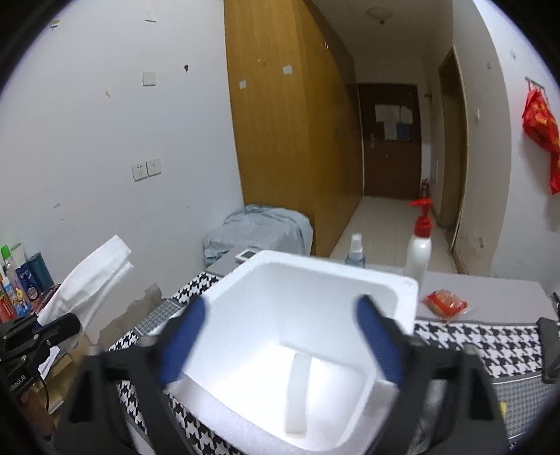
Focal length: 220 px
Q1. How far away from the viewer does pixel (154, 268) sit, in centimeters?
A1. That's 105.0 cm.

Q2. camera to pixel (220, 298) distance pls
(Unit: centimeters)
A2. Looks like 18.3 cm.

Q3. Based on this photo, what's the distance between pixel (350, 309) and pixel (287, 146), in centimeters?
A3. About 132.4 cm apart.

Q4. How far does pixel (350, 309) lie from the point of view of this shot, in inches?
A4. Roughly 7.7 in from the viewpoint.

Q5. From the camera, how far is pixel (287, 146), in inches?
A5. It's roughly 52.5 in from the lens.

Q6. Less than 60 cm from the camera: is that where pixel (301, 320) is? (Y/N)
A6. Y

